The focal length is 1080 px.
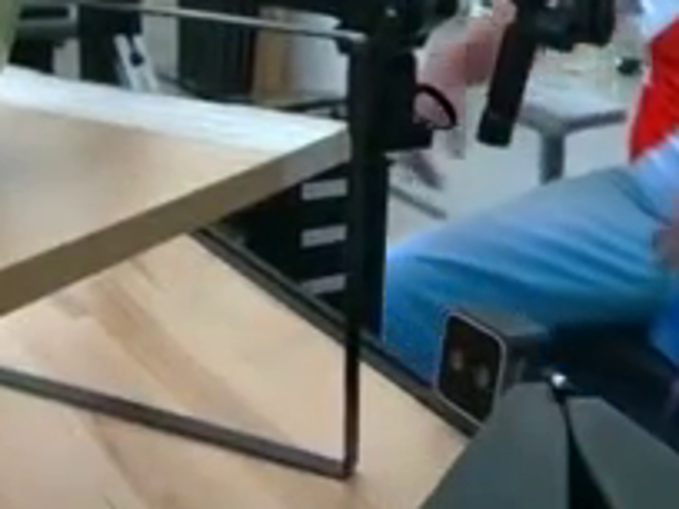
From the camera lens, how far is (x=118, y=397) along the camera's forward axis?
49.0 cm

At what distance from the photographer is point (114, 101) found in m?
0.427

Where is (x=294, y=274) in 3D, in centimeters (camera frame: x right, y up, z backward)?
(-2.4, -1.1, -62.0)

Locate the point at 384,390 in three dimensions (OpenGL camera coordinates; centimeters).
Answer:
(2.2, -6.2, -49.6)

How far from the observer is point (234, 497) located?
419mm

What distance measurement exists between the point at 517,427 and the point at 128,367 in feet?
1.428

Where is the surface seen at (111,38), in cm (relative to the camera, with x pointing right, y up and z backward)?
(-15.9, 15.3, -78.9)

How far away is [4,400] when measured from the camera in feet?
1.582

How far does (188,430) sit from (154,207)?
0.177m

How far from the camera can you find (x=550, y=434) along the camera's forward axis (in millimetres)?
92

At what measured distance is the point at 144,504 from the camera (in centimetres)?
41.5

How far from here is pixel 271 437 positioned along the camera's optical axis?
0.460m

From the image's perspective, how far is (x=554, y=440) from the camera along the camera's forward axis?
0.090 m

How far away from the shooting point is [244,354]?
531mm
